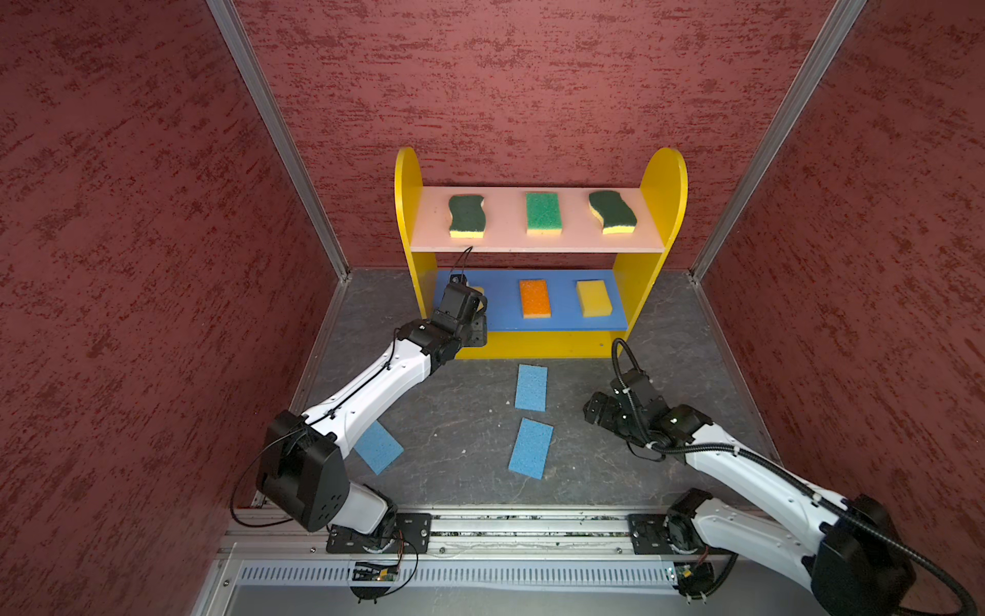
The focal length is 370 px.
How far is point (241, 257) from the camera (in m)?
0.80
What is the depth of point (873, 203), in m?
0.68
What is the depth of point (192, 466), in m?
0.68
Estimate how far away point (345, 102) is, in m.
0.86
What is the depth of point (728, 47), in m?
0.77
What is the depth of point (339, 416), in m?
0.46
